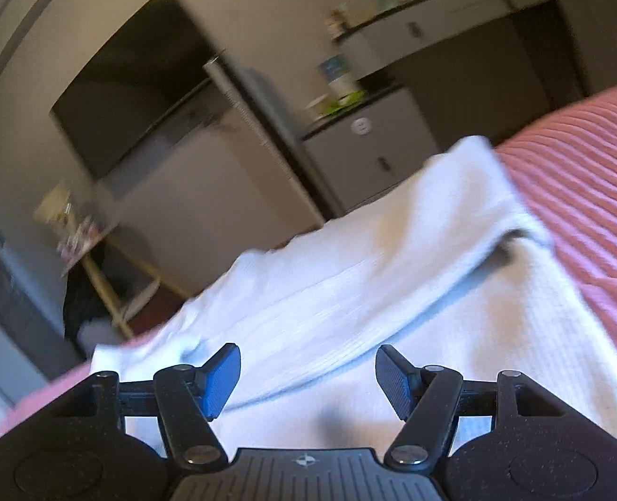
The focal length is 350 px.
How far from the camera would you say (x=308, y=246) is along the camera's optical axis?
0.365 metres

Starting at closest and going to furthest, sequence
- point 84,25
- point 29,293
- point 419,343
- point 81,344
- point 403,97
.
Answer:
point 419,343 → point 403,97 → point 84,25 → point 81,344 → point 29,293

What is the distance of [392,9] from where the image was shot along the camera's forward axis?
945 millimetres

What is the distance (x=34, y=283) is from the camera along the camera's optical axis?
84.28 inches

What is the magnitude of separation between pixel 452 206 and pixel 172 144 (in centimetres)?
170.7

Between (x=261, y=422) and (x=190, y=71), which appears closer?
(x=261, y=422)

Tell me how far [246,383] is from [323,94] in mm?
1432

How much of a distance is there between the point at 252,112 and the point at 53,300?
2.162 m

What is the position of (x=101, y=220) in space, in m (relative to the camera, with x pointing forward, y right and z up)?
(1.889, -1.252, 0.199)

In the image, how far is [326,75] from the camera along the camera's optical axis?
1347 millimetres

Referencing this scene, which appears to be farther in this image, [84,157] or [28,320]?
[28,320]

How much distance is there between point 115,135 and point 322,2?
1.190 meters

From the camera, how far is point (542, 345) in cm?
11.9

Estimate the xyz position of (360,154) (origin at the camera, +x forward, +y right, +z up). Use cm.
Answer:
(116.9, 17.5, 32.6)

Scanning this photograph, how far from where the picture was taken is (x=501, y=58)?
4.138ft

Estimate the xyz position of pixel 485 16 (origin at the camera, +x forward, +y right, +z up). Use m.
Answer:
(0.892, 0.591, 0.799)

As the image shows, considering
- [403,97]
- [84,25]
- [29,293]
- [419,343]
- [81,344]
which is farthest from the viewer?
[29,293]

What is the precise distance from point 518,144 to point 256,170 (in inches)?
59.95

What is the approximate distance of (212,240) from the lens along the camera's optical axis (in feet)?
6.233

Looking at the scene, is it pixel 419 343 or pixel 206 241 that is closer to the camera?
pixel 419 343

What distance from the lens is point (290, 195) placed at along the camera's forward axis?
1.747 metres

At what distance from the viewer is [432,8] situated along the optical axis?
2.994 ft

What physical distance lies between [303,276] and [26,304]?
9.688 feet
